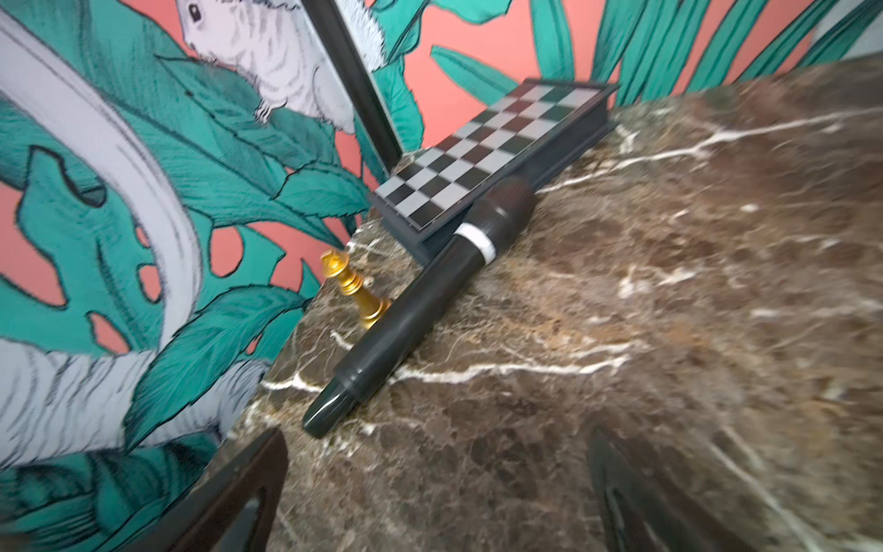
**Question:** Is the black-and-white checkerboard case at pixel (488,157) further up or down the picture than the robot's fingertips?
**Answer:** up

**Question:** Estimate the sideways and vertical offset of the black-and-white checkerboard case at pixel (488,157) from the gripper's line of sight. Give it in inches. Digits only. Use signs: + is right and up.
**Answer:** [2.1, 1.6]

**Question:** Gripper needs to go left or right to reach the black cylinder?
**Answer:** left

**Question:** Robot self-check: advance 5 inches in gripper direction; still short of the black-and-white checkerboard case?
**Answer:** yes

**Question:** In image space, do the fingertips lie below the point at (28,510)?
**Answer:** no

